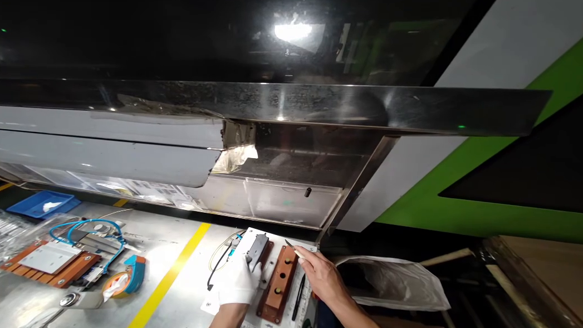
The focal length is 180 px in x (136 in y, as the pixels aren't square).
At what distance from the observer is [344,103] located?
0.145m

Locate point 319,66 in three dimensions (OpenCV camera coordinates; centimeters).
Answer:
(17.9, -87.6, 125.6)

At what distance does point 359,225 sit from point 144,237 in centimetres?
96.8

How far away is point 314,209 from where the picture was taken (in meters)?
0.569

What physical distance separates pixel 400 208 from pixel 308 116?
0.774 metres

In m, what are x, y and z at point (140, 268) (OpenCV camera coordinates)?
(-0.605, 0.558, 0.616)

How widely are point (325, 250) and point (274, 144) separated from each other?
1.374m

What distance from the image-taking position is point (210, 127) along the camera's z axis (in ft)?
0.432

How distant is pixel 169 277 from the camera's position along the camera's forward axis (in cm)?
62.7

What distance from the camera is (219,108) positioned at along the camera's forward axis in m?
0.153

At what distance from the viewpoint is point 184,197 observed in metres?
0.623

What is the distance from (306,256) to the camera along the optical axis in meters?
0.411

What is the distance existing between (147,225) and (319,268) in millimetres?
901

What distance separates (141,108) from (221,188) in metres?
0.414

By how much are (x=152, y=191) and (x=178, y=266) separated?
43.5cm

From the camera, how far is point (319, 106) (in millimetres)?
147

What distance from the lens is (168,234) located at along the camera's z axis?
0.768 m

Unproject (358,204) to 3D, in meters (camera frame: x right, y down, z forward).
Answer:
(0.202, 0.167, 0.564)
